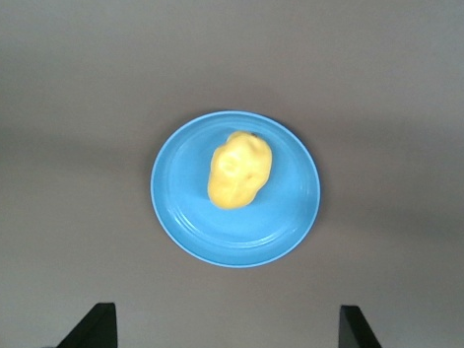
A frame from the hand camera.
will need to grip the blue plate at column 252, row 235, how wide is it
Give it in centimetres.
Approximately 20.3 centimetres.
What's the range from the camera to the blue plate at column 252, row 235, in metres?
That's 0.492 metres.
